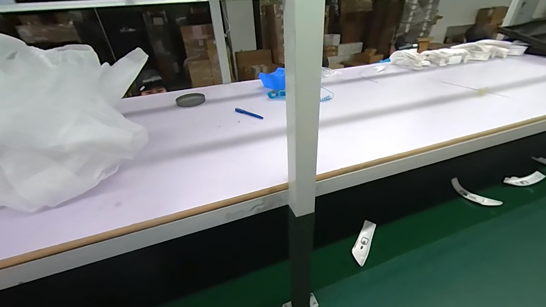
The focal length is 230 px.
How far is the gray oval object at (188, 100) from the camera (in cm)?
97.3
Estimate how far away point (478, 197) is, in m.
1.01
